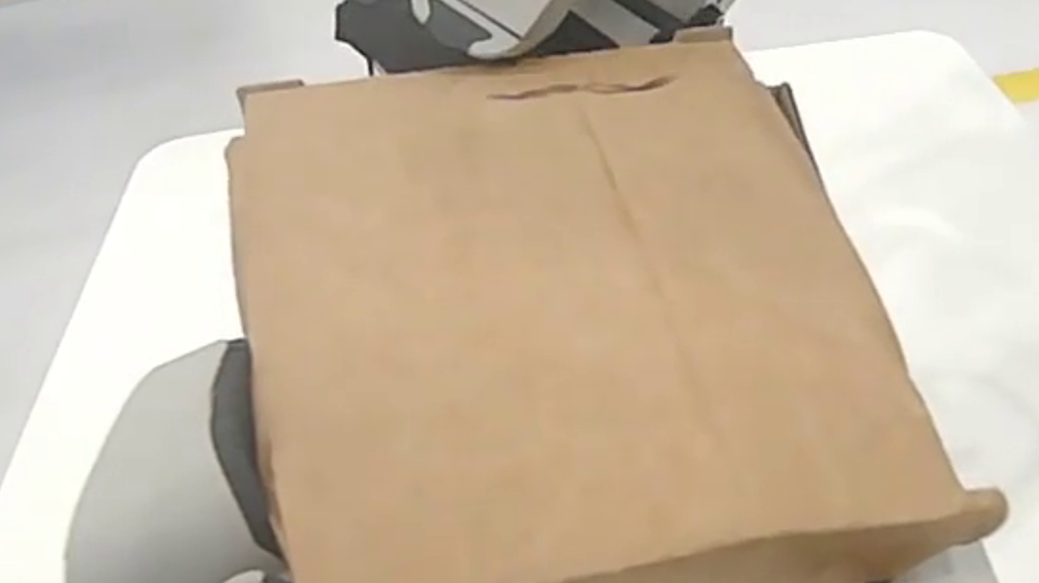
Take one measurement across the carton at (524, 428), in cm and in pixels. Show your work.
Real span ≈ 7.1 cm
Edge pixels: (265, 487), (899, 344)
Span in the image = sqrt((899 - 265)^2 + (487 - 344)^2) = 650 px
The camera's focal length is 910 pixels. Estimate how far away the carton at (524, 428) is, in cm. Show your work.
Distance from the camera = focal length * real span / span in the image = 910 * 7.1 / 650 = 9.9 cm
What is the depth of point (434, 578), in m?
0.09
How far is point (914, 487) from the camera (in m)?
0.10
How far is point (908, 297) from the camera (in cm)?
46.7
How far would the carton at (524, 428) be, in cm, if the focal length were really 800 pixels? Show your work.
Distance from the camera = focal length * real span / span in the image = 800 * 7.1 / 650 = 8.7 cm
